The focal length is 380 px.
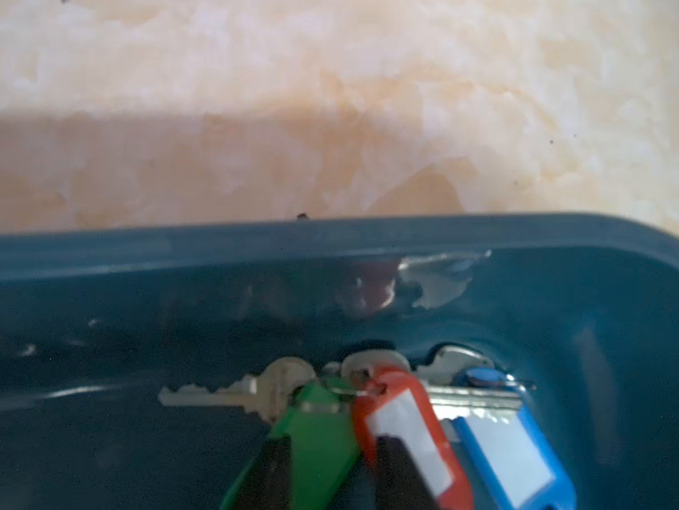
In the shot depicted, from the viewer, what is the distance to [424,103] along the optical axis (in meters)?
0.148

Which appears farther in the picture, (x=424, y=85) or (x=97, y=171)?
(x=424, y=85)

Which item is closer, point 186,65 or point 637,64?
point 186,65

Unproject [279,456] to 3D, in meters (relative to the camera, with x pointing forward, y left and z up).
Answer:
(0.088, 0.014, -0.042)

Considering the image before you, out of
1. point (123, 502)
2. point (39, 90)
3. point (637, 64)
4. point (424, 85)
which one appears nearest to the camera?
point (123, 502)

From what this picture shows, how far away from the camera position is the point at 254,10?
0.142 metres

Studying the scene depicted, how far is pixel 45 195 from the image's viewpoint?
4.32 inches

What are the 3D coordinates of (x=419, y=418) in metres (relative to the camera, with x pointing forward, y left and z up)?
(0.105, -0.021, -0.041)

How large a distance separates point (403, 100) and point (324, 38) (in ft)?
0.124

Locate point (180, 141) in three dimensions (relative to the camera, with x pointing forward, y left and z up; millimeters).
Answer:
(123, 52, 35)

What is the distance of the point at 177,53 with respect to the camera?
0.427 ft

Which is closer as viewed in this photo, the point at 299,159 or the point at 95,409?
the point at 95,409

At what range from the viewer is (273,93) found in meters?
0.135

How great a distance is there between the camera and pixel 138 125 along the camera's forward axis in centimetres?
12.1

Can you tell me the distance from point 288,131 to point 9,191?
0.278ft

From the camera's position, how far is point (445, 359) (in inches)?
4.61

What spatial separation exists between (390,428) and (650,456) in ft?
0.215

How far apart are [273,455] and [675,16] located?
26.3 centimetres

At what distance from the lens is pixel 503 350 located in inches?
4.77

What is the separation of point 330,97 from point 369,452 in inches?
4.32

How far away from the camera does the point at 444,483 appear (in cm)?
10.1

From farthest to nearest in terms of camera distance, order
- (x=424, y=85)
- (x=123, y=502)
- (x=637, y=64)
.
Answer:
(x=637, y=64)
(x=424, y=85)
(x=123, y=502)

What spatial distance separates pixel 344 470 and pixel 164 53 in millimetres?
136
